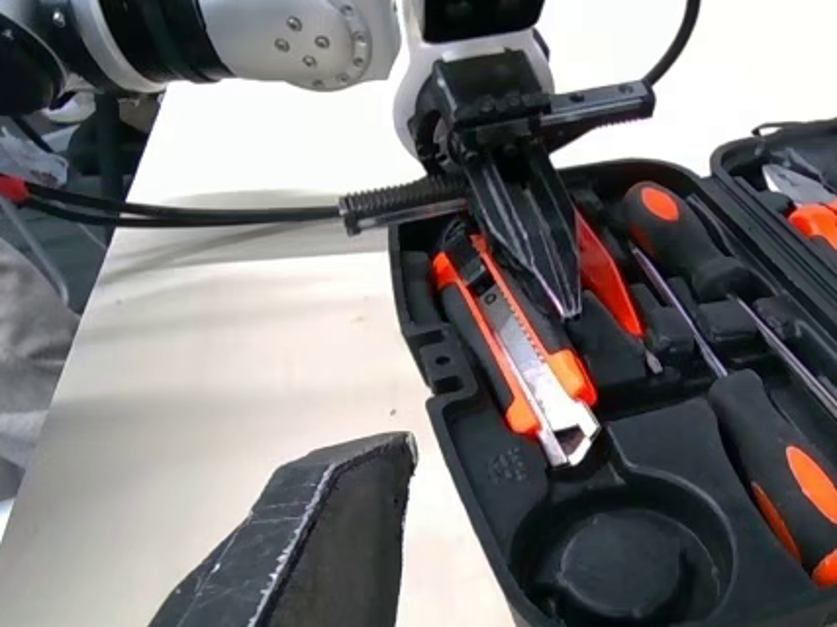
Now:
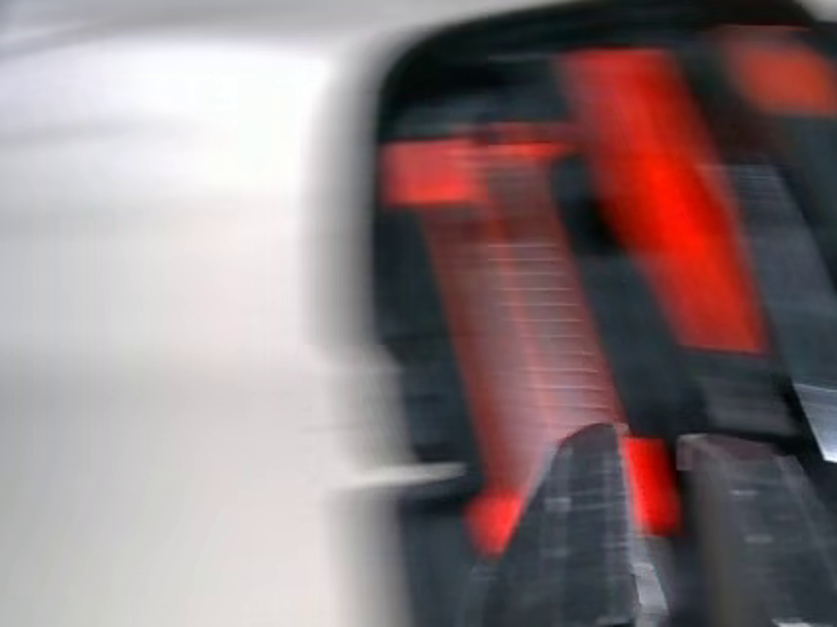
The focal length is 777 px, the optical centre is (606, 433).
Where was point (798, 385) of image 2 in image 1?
[656, 337]
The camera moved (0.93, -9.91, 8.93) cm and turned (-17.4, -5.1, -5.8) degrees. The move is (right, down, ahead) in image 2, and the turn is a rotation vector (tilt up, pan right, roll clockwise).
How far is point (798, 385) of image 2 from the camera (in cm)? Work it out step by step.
In image 1: (656, 337)
Lens distortion: small
With the camera's turn undone = (656, 337) rotated by (17.4, 5.1, 5.8) degrees = (757, 88)
Disparity in y = 88 - 385 = -297 px
Pixels from centre = 88 - 433 = -345 px
Depth = (focal length * move down - pixels from centre * move ahead) / disparity = (777 * (-9.91) - (-345) * 8.93) / (-297) = (-7700.07 - (-3080.85)) / (-297) = -4619.22 / (-297) = 15.6 cm
